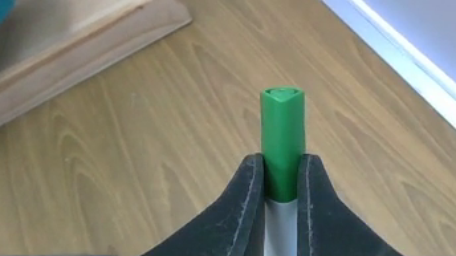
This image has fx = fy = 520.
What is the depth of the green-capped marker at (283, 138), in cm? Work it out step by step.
Real span ≈ 3.0 cm
Opposite edges: (282, 86), (285, 202)
Span in pixels = √((285 - 282)² + (202 - 86)²) = 116 px
Depth = focal length · real span / span in pixels = 520 · 3.0 / 116 = 13.4 cm
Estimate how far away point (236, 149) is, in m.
0.49
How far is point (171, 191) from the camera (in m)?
0.48
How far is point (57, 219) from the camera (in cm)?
48.5
